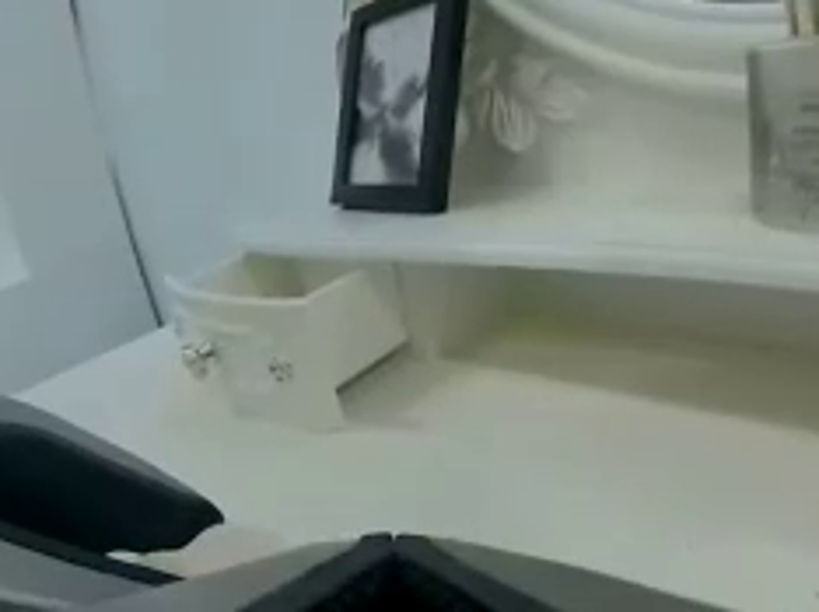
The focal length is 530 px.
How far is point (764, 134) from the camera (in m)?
0.192
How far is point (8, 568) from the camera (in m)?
0.101
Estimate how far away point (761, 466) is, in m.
0.195
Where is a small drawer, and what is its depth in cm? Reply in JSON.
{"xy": [274, 333], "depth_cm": 27.2}
